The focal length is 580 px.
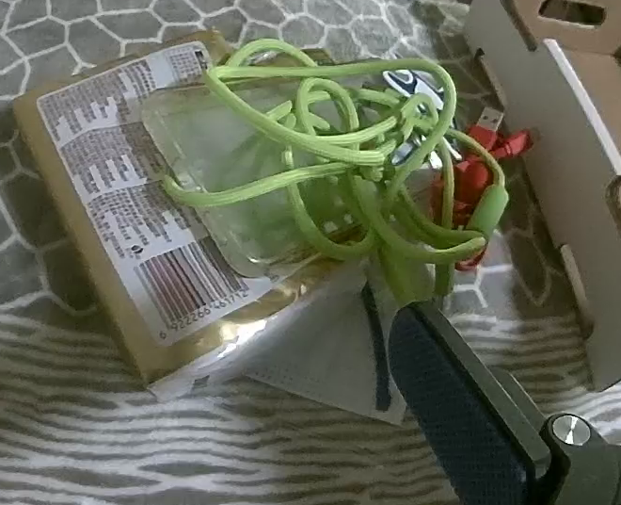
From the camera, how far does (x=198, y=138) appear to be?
0.211m

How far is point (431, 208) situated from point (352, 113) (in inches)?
2.21

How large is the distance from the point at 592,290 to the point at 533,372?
0.048m

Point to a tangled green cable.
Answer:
[339, 154]

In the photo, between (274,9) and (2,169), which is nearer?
(2,169)

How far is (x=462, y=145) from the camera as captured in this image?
0.922ft

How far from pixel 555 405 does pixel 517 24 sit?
0.697 ft

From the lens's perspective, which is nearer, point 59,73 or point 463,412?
point 463,412

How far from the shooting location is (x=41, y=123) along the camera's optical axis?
20.5 cm

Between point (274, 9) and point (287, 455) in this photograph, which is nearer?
point (287, 455)

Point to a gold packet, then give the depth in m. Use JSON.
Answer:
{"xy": [113, 211], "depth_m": 0.191}

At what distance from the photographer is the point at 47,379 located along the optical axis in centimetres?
20.7

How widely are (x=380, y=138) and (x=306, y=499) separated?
14.4cm

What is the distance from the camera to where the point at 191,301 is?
186 millimetres

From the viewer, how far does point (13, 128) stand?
260mm

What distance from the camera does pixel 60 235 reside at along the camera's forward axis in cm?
23.9

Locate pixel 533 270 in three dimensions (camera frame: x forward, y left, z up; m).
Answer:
(0.289, -0.117, -0.014)

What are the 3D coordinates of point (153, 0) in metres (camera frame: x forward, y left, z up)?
(0.326, 0.093, 0.156)

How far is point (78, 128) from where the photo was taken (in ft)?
0.666

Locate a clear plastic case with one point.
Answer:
(226,183)
